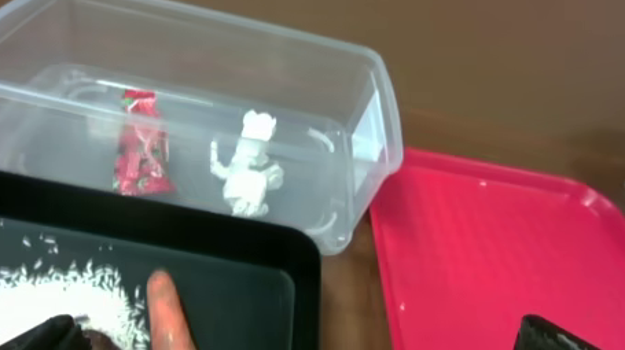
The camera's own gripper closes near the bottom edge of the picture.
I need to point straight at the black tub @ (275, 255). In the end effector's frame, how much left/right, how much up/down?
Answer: left: 0.8 in, then down: 5.2 in
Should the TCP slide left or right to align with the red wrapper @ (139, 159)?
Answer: left
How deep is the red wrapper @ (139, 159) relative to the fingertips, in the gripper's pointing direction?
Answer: approx. 8.5 in
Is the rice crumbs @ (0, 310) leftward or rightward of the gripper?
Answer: left
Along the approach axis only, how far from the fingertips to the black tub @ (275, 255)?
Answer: approx. 8.4 in
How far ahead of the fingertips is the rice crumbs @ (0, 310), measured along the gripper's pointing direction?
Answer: approx. 5.5 in
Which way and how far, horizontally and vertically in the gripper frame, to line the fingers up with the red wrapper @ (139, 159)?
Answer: left: 4.5 in, then down: 2.1 in
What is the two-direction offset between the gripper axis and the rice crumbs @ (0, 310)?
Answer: left: 7.4 in, then down: 4.8 in
